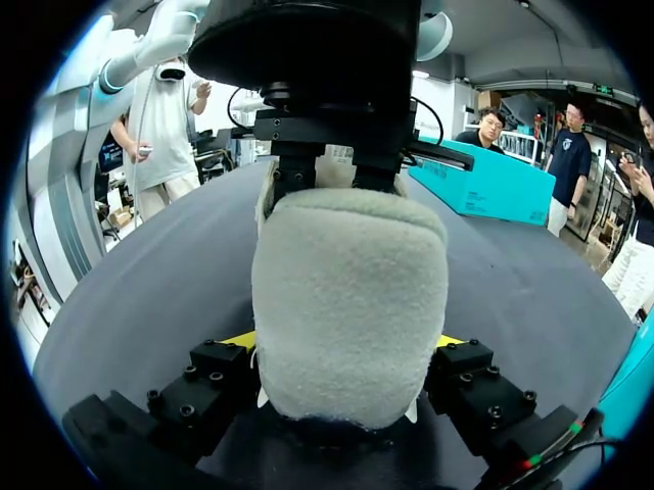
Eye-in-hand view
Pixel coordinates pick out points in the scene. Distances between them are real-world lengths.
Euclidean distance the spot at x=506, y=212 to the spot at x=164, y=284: 59.6 cm
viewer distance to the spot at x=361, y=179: 10.2 cm
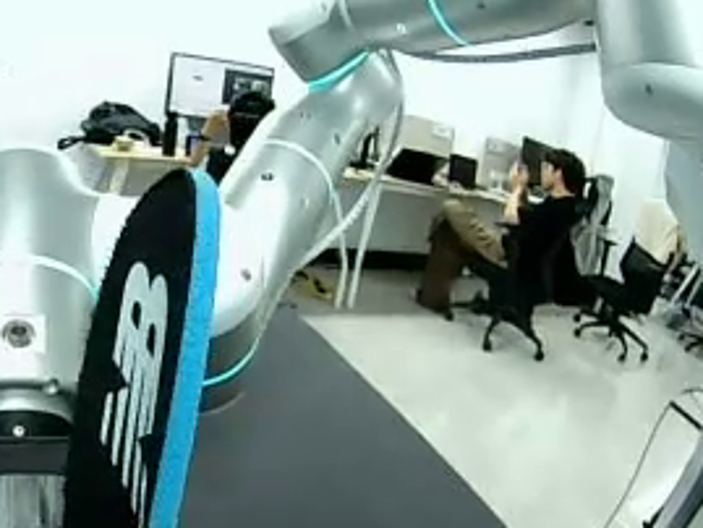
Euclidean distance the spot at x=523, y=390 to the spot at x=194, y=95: 228.6 cm
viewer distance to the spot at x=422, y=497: 50.5 cm
